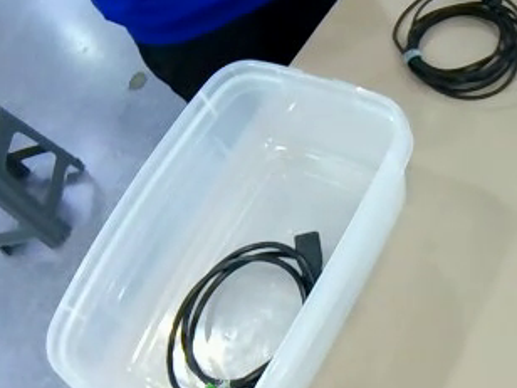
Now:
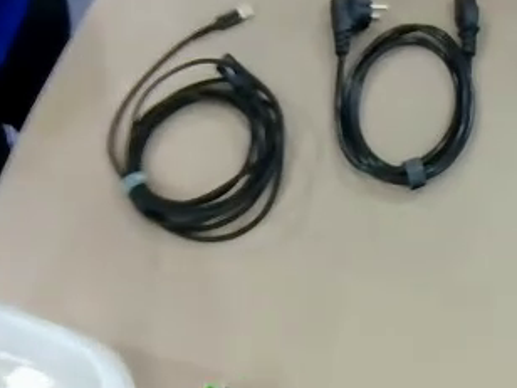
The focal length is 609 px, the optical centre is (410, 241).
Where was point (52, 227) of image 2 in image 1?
[343, 79]
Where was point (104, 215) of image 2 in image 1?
[386, 75]
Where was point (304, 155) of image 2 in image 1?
out of view
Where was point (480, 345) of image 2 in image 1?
out of view
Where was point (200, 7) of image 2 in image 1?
out of view
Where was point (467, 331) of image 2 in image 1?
out of view
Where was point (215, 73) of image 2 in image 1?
out of view
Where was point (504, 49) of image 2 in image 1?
out of view
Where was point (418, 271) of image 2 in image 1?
out of view
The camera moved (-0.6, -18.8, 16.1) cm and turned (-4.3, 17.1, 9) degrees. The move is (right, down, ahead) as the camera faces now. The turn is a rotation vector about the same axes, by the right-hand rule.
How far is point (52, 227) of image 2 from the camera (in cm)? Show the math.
Same point in image 1: (343, 79)
Lens distortion: too large to triangulate
Depth ≈ 43.3 cm
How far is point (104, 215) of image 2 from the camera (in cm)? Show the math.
Same point in image 1: (386, 75)
Lens distortion: too large to triangulate
Depth ≈ 43.9 cm
